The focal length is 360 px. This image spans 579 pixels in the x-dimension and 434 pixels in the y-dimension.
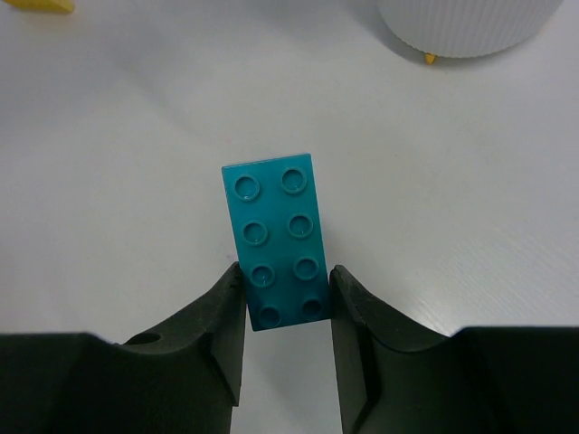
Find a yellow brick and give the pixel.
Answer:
[41,4]

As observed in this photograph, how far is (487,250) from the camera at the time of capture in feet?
0.826

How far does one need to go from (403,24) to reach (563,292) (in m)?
0.222

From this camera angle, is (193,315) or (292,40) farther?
(292,40)

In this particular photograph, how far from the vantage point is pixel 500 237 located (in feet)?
0.826

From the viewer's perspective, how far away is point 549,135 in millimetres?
261

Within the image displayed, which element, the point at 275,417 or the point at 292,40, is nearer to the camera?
the point at 275,417

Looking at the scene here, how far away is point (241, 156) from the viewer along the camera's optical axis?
31.9cm

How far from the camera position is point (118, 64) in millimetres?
387

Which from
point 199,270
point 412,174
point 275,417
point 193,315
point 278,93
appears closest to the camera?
point 193,315

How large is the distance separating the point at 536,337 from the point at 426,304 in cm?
23.4

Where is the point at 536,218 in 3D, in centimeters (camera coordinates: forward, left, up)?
(24.9, -17.1, 0.1)

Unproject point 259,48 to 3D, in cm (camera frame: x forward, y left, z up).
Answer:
(34.6, 3.4, 16.7)

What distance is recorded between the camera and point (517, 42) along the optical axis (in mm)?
261

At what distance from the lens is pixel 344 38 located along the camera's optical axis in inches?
12.82

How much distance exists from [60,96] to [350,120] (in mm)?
330

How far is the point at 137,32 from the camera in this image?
15.47 inches

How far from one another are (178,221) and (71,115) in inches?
7.61
